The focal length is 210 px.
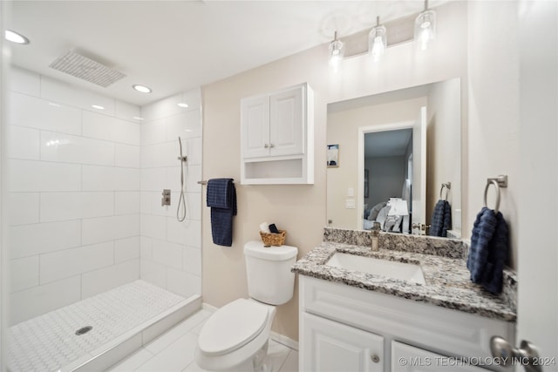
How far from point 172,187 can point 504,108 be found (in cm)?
251

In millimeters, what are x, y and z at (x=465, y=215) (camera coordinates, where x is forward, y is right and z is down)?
(1108, 985, 157)

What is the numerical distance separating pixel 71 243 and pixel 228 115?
1.96 m

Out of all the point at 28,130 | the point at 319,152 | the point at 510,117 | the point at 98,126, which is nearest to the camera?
the point at 510,117

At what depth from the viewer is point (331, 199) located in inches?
57.0

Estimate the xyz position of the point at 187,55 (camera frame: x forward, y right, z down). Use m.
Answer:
(1.60, -0.70, -1.00)

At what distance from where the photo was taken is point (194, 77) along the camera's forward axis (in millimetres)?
1898

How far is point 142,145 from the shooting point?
2.54 m

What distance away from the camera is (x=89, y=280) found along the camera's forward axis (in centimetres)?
213

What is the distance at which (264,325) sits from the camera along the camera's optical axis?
1218mm

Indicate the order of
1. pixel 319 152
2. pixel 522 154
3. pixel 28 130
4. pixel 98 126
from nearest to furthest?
pixel 522 154 → pixel 319 152 → pixel 28 130 → pixel 98 126

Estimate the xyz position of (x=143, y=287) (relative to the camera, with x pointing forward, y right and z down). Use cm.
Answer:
(238, -154, 115)

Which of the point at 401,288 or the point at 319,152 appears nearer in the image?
the point at 401,288

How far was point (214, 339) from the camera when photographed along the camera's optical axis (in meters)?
1.09

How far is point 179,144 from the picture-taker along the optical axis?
2.21 m

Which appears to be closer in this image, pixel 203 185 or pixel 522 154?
pixel 522 154

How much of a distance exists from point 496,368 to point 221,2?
1.97 m

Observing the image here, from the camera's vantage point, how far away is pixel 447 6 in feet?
3.74

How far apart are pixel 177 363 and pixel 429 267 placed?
1.73 metres

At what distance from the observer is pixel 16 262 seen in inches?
68.2

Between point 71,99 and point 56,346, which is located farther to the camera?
point 71,99

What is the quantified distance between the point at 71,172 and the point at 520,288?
119 inches

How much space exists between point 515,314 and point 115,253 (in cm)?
307
